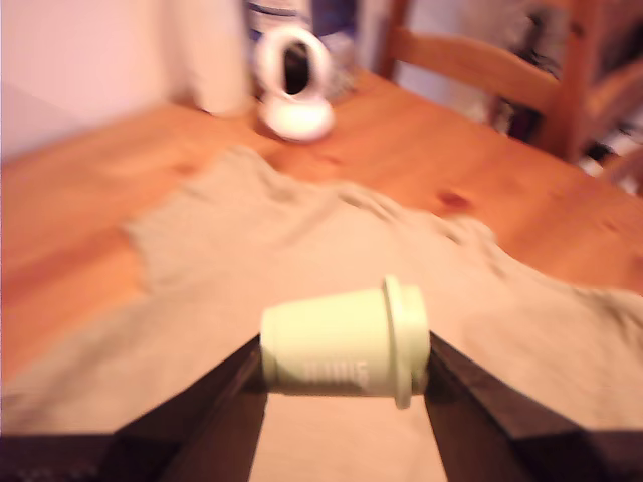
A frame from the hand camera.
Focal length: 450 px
### Who's farther from the camera here, pixel (556, 103) or the pale sage green capsule located at (347, 341)?
Pixel (556, 103).

### Looking at this photo, what's the depth of pixel (457, 156)? Give it in metres.
~0.532 metres.

### What is the distance between the camera and pixel (394, 40)? Give it in metres.
~0.756 metres.

### What distance is pixel (258, 32) from the camera at? Give it in metres.
~0.557 metres.

### Let me know the depth of pixel (557, 211). Give it in metres.
~0.463 metres.

### Depth to pixel (350, 177), please. Give it in metres.
~0.504 metres.

